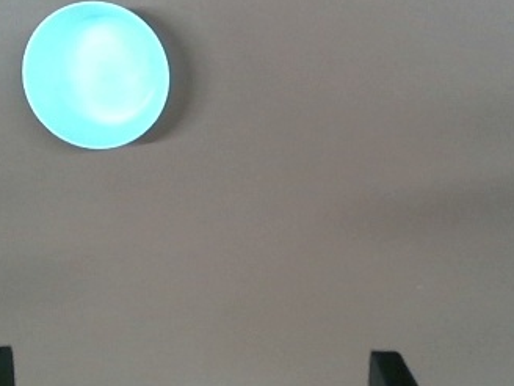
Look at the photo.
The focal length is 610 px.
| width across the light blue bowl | 12.2 cm |
